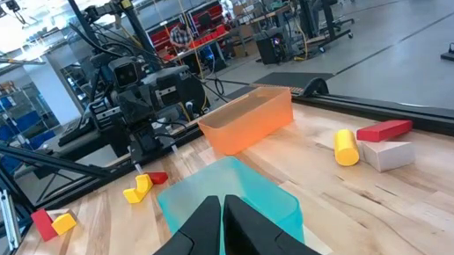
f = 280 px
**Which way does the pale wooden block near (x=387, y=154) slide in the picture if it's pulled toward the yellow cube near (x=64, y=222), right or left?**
left

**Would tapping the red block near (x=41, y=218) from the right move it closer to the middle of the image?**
no

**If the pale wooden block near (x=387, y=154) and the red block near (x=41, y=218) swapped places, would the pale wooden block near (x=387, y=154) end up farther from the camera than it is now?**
yes

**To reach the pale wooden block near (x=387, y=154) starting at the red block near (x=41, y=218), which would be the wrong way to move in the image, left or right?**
left

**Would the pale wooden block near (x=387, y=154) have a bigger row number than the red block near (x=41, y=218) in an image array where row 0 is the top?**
no

